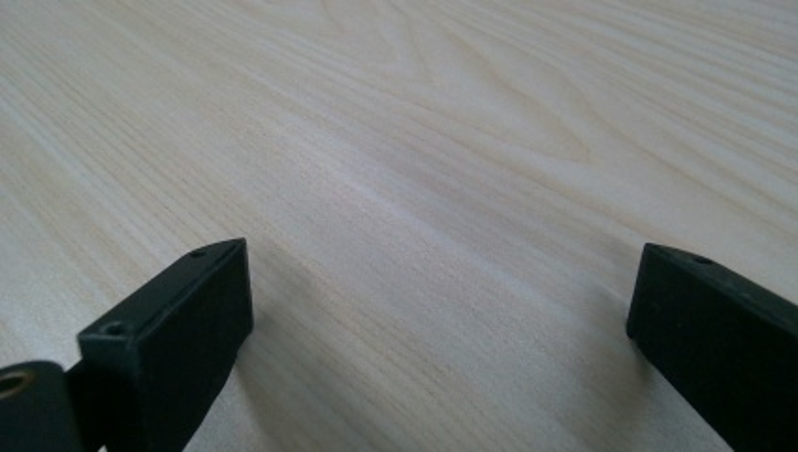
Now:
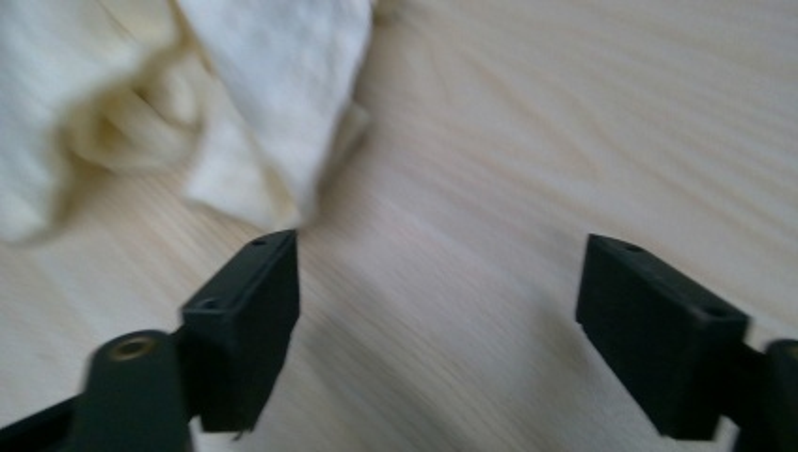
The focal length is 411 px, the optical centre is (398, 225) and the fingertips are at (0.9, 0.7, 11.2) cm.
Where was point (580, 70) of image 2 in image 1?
[569, 47]
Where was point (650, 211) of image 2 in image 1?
[649, 196]
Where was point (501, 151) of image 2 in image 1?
[485, 132]
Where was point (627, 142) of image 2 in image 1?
[622, 122]
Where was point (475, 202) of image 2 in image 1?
[456, 187]
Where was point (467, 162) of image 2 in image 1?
[448, 144]
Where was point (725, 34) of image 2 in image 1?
[723, 12]
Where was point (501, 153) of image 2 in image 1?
[485, 134]
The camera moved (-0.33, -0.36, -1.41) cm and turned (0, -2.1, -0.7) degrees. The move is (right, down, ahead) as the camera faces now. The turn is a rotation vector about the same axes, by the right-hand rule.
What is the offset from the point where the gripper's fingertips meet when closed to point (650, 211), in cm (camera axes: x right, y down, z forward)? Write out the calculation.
In image 1: (649, 196)
Lens distortion: small
Without the rotation = (649, 196) rotated by (0, 2.1, 0.7) degrees = (671, 199)
Shift in x = 671 - 650 = 21 px
Pixels from centre = 671 - 398 = 273 px
Depth = (focal length * move right - pixels from centre * move ahead) / shift = (411 * (-0.33) - 273 * (-1.41)) / 21 = (-135.63 - (-384.93)) / 21 = 249.3 / 21 = 11.9 cm
Right of the camera = (x - centre x) * depth / focal length = (650 - 398) * 11.9 / 411 = 7.3 cm
Down from the camera = (y - centre y) * depth / focal length = (211 - 225) * 11.9 / 411 = -0.4 cm
Offset = (right, down, depth) - fingertips = (7.3, -0.4, 11.9) - (0.9, 0.7, 11.2) = (6.4, -1.1, 0.7) cm
Between the fingers? no
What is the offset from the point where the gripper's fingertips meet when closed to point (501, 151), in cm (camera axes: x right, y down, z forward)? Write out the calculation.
In image 1: (485, 132)
Lens distortion: small
Without the rotation = (485, 132) rotated by (0, 2.1, 0.7) degrees = (502, 132)
Shift in y = 132 - 151 = -19 px
Pixels from centre = 132 - 225 = -93 px
Depth = (focal length * move down - pixels from centre * move ahead) / shift = (411 * (-0.36) - (-93) * (-1.41)) / (-19) = (-147.96 - 131.13) / (-19) = -279.09 / (-19) = 14.7 cm
Right of the camera = (x - centre x) * depth / focal length = (501 - 398) * 14.7 / 411 = 3.7 cm
Down from the camera = (y - centre y) * depth / focal length = (151 - 225) * 14.7 / 411 = -2.6 cm
Offset = (right, down, depth) - fingertips = (3.7, -2.6, 14.7) - (0.9, 0.7, 11.2) = (2.8, -3.3, 3.5) cm
Between the fingers? no
